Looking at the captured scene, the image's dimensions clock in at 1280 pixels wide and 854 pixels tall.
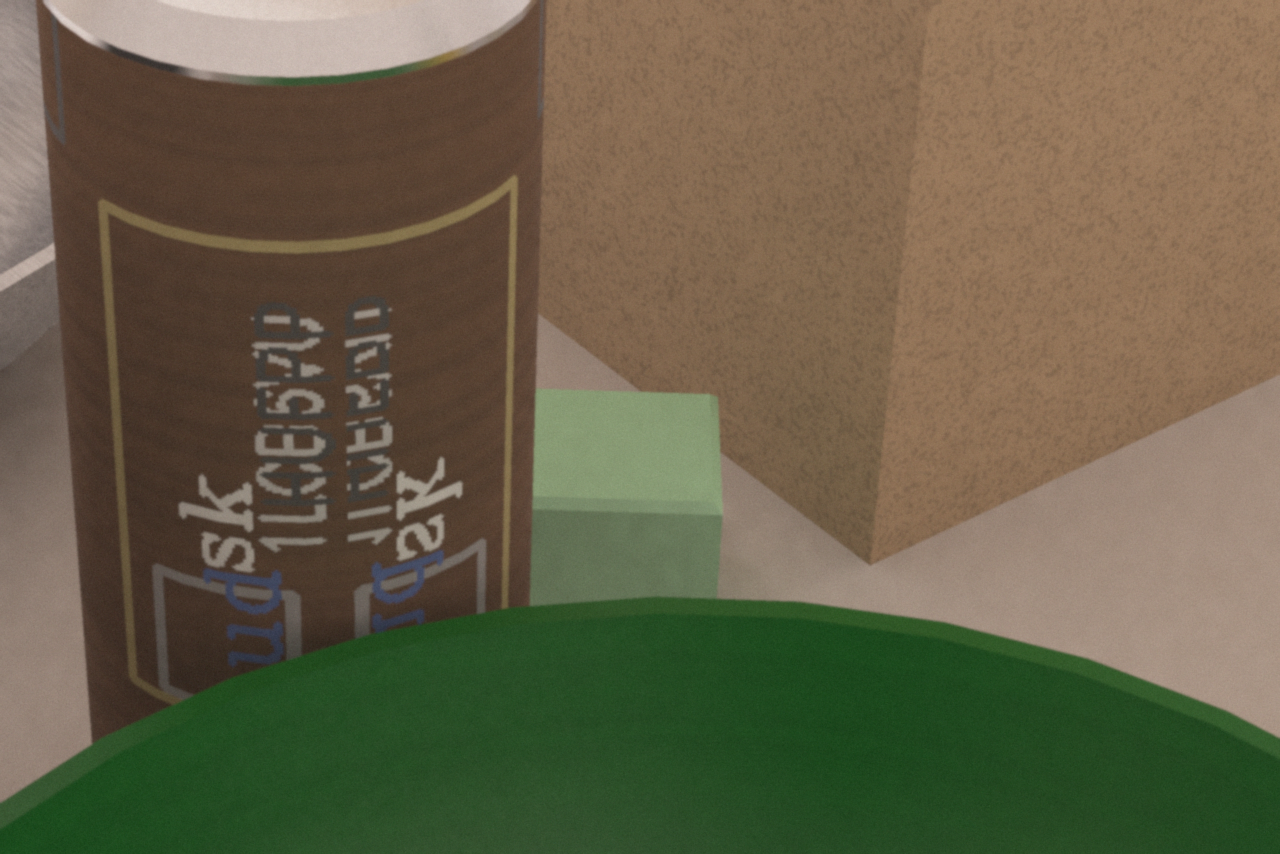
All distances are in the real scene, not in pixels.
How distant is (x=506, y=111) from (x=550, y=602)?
0.123 m

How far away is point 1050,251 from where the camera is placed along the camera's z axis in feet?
1.482

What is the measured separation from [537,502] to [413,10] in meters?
0.124

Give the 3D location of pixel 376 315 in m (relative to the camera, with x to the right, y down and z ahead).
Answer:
(-0.027, -0.011, 0.325)

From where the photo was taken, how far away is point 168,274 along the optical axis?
32.2cm

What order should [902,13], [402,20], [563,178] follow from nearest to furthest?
[402,20]
[902,13]
[563,178]

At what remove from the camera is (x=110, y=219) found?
32.3 cm

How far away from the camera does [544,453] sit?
0.433 metres

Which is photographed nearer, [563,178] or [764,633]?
[764,633]

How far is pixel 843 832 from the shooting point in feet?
1.160

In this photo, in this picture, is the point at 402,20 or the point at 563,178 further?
the point at 563,178

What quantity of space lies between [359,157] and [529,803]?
0.080 meters

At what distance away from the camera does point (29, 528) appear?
1.509ft

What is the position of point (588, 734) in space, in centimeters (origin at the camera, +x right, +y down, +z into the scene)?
(-0.6, 3.4, 35.1)

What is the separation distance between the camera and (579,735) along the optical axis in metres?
0.351

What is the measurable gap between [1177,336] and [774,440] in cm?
6.5

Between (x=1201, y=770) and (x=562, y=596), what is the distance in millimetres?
119

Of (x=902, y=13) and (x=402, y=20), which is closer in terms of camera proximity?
(x=402, y=20)

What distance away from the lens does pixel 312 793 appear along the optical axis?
341 millimetres

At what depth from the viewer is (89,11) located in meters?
0.313

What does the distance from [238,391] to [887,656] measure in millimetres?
77

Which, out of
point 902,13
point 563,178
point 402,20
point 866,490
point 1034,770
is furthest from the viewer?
point 563,178

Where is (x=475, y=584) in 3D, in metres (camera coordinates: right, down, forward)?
(-0.018, 0.018, 0.355)
